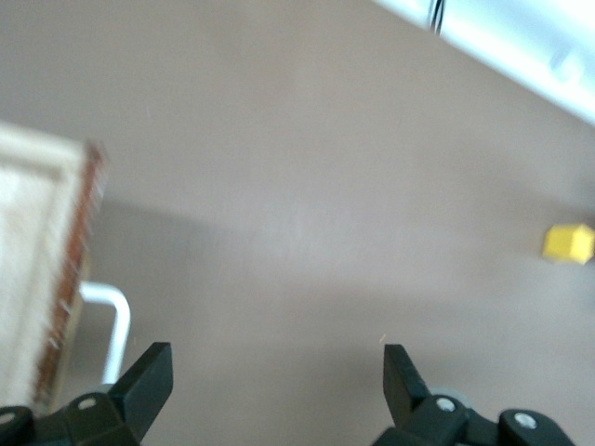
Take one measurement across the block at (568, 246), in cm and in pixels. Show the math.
Actual size ≈ 6.2 cm
Endpoints: (567, 261), (571, 225)
Size in the image = √((571 − 567)² + (261 − 225)²) = 36 px
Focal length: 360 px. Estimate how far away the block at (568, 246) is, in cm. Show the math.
Distance = focal length × actual size ÷ size in the image = 360 × 6.2 ÷ 36 = 62.0 cm
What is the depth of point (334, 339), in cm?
45.2
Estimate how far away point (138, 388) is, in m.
0.120
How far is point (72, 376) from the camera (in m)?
0.333
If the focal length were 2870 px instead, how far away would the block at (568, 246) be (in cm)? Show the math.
Distance = focal length × actual size ÷ size in the image = 2870 × 6.2 ÷ 36 = 494.3 cm
